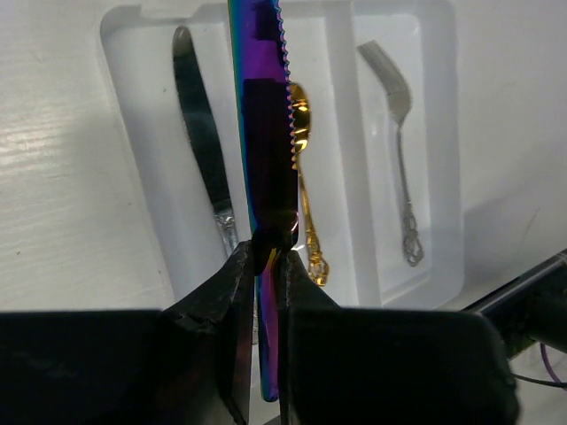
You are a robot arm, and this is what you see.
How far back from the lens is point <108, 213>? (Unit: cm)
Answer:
21.3 centimeters.
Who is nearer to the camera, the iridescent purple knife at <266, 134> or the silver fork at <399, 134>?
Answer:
The iridescent purple knife.
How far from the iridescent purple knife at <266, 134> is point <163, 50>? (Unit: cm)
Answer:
13.1 centimeters.
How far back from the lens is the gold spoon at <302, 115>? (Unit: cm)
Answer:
24.1 centimeters.
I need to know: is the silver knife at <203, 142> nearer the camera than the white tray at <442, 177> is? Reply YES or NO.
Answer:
YES.
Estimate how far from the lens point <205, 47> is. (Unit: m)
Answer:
0.220 meters.
